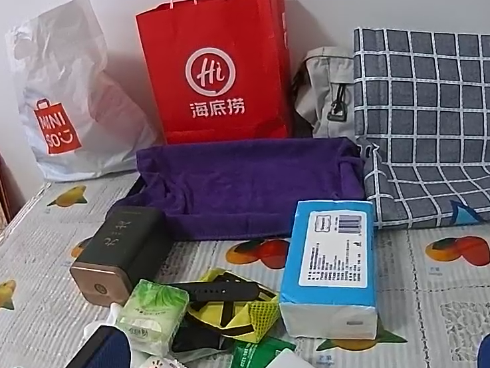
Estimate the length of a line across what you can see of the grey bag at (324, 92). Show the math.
True size ≈ 15.1 cm
Edges: (323, 46), (325, 137)
Size in pixels = √((325 − 323)² + (137 − 46)²) = 91 px
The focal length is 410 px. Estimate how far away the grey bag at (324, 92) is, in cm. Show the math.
Distance = focal length × true size / size in pixels = 410 × 15.1 / 91 = 68.0 cm
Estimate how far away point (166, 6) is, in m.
0.610
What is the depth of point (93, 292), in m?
0.428
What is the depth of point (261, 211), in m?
0.560
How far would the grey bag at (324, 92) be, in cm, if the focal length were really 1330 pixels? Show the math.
Distance = focal length × true size / size in pixels = 1330 × 15.1 / 91 = 220.7 cm
